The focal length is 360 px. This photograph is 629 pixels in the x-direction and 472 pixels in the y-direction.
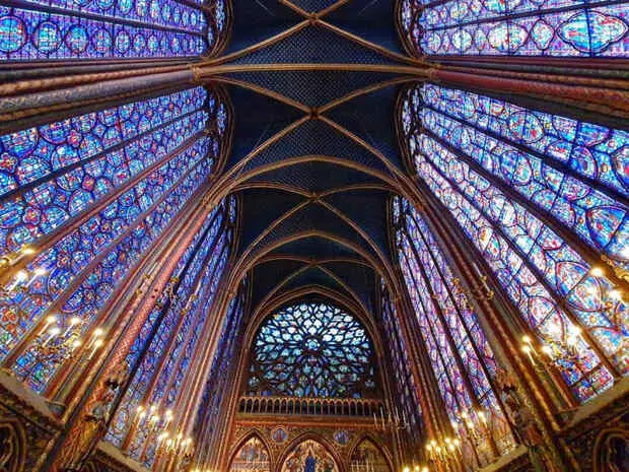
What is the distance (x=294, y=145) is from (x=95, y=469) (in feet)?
48.1

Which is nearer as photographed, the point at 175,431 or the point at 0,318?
the point at 0,318

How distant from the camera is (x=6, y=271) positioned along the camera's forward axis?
22.5ft

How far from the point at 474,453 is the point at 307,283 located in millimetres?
15670

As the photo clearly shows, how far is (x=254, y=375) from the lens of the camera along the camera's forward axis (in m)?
21.0

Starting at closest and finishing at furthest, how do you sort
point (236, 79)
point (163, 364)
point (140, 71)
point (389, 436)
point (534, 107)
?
1. point (534, 107)
2. point (140, 71)
3. point (163, 364)
4. point (236, 79)
5. point (389, 436)

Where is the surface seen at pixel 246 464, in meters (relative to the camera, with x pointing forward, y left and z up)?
(17.36, 3.31, -11.02)

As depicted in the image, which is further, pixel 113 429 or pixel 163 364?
pixel 163 364

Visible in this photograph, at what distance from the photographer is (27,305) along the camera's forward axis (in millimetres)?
7574

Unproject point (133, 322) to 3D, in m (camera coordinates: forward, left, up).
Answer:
(9.84, 4.95, -2.36)

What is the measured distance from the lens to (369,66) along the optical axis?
47.6 feet

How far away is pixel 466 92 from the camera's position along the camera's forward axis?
1207cm

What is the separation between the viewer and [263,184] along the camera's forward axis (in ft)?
61.2

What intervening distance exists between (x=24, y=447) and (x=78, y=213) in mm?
5038

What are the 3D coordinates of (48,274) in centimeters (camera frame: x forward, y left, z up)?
(809, 599, -87)

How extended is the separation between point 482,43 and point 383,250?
11413mm

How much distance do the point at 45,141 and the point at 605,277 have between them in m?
12.1

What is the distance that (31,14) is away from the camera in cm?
748

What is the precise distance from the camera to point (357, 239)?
843 inches

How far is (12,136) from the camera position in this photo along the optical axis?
742 cm

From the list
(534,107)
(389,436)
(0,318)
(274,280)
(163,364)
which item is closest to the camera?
(0,318)

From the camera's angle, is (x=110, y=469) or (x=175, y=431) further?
(x=175, y=431)

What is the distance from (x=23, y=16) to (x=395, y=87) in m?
13.6
